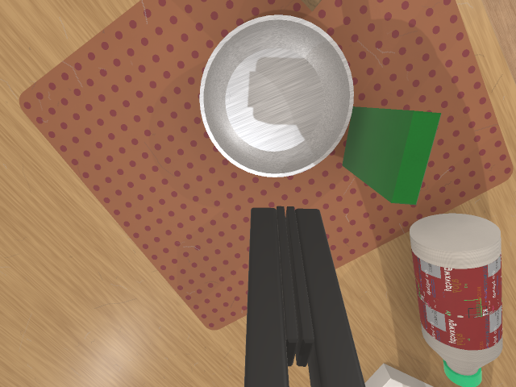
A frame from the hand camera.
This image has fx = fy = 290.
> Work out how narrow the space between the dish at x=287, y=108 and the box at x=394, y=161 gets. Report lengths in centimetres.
0.9
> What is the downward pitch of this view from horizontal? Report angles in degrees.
72
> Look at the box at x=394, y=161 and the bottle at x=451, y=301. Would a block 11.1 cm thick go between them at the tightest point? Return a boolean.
false
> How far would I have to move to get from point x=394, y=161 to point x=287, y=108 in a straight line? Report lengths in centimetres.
10.0
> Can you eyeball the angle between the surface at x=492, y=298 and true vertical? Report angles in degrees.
73
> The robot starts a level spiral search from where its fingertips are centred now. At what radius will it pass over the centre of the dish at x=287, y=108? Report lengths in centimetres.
3.6
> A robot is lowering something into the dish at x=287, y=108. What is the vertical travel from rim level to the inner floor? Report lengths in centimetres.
2.6
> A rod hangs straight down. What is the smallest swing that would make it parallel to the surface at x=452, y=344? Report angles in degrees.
49
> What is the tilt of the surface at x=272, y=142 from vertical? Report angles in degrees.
90
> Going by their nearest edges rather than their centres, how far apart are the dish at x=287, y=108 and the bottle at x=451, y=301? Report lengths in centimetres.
10.2
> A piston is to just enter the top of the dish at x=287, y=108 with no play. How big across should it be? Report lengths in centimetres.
10.2
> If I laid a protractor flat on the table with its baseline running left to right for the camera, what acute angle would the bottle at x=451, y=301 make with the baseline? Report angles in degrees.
74
